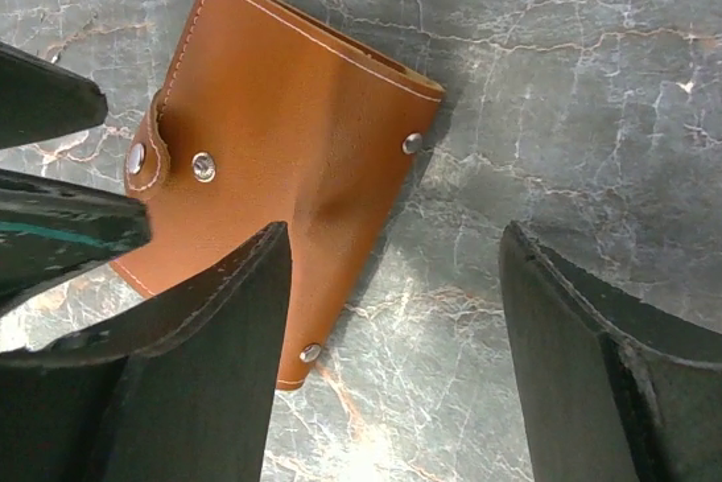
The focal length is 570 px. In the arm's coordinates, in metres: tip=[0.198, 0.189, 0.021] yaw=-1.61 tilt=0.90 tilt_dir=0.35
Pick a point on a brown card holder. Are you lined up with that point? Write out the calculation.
Brown card holder: at (289, 119)
Spot straight below the gripper: (420, 222)
Error right in the image ≈ -0.029 m
Error up in the image ≈ 0.030 m
Image right, in the arm's axes = (cos(yaw), sin(yaw)) = (cos(-1.61), sin(-1.61)) = (-0.039, -0.999)
Image up, in the arm's axes = (-sin(yaw), cos(yaw)) = (0.999, -0.039)
Move = error right × image right + error up × image up = -0.029 × (-0.039, -0.999) + 0.030 × (0.999, -0.039) = (0.031, 0.028) m
Target = tip + move = (0.198, 0.189) + (0.031, 0.028) = (0.229, 0.217) m
Length of the move = √(0.031² + 0.028²) = 0.042 m
Lined up (within 0.02 m)? 0.042 ≥ 0.02, so no
